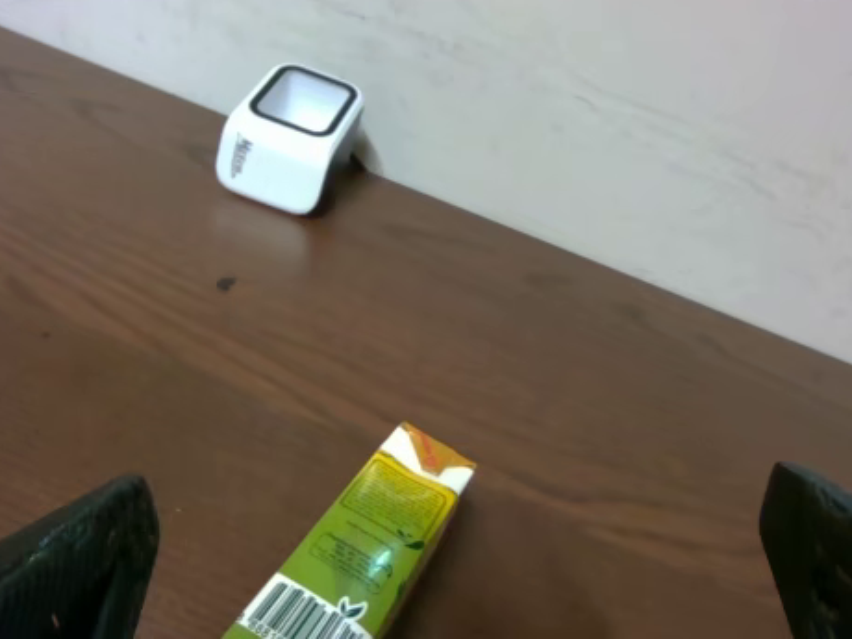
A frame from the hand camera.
For the fingertips to be even with the barcode, the arm must advance 0.05 m.
The lateral correction needed for the barcode is to the left.
